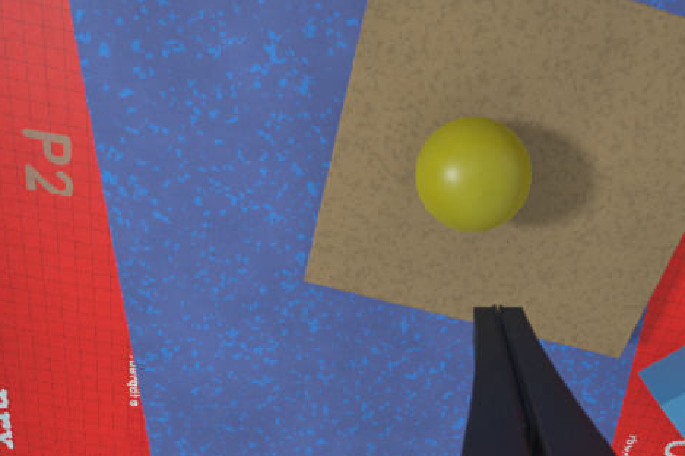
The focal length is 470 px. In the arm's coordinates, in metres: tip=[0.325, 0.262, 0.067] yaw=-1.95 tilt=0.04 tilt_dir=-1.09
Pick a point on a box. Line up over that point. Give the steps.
Box: pixel (580, 114)
Spot straight below the gripper: (467, 222)
Gap right in the picture ≈ 0.049 m
Gap up in the picture ≈ 0.030 m
Picture right, in the arm's axes = (cos(yaw), sin(yaw)) = (cos(-1.95), sin(-1.95)) = (-0.370, -0.929)
Picture up, in the arm's axes = (-sin(yaw), cos(yaw)) = (0.929, -0.370)
Move = gap right × picture right + gap up × picture up = 0.049 × (-0.370, -0.929) + 0.030 × (0.929, -0.370) = (0.010, -0.057) m
Target = tip + move = (0.325, 0.262) + (0.010, -0.057) = (0.335, 0.205) m
Length of the move = √(0.010² + (-0.057)²) = 0.058 m
Lined up before moving (within 0.02 m)? 0.058 ≥ 0.02, so no
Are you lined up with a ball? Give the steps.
Ball: pixel (473, 174)
Spot straight below the gripper: (467, 222)
Gap right in the picture ≈ 0.002 m
Gap up in the picture ≈ 0.018 m
Picture right, in the arm's axes = (cos(yaw), sin(yaw)) = (cos(-1.95), sin(-1.95)) = (-0.370, -0.929)
Picture up, in the arm's axes = (-sin(yaw), cos(yaw)) = (0.929, -0.370)
Move = gap right × picture right + gap up × picture up = 0.002 × (-0.370, -0.929) + 0.018 × (0.929, -0.370) = (0.016, -0.009) m
Target = tip + move = (0.325, 0.262) + (0.016, -0.009) = (0.341, 0.253) m
Length of the move = √(0.016² + (-0.009)²) = 0.018 m
Lined up (within 0.02 m)? 0.018 < 0.02, so yes
